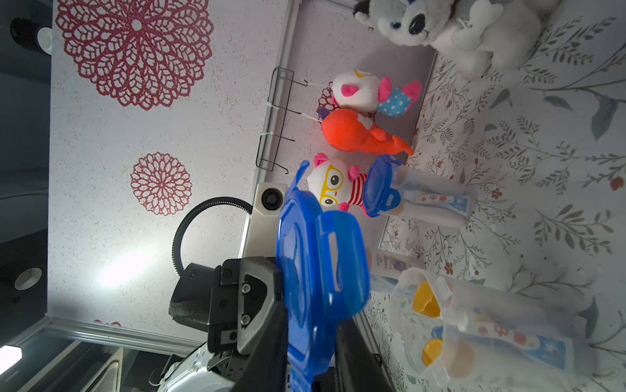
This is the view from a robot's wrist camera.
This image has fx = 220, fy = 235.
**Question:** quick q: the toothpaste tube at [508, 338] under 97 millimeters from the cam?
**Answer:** No

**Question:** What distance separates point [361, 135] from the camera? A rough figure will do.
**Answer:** Point [361, 135] sits about 52 centimeters away.

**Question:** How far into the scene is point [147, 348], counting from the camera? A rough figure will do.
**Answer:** It's 69 centimeters away.

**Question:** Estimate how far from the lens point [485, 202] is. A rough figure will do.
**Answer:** 31 centimeters from the camera.

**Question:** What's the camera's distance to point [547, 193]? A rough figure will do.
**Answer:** 24 centimeters or so.

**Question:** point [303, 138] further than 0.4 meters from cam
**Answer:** Yes

